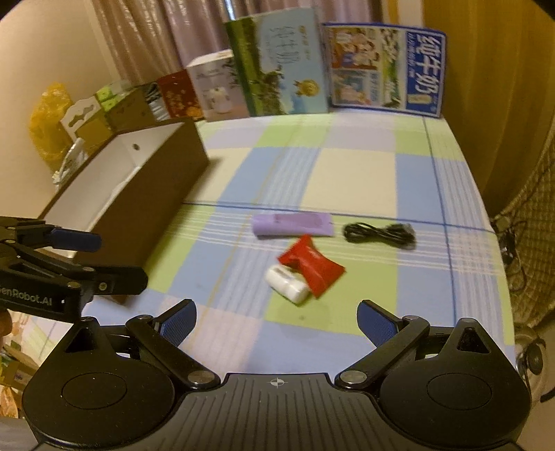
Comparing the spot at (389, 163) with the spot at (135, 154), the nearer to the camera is the spot at (389, 163).
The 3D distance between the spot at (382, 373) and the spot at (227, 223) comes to 36 centimetres.
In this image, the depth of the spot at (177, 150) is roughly 40 centimetres.
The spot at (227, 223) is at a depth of 39 centimetres.
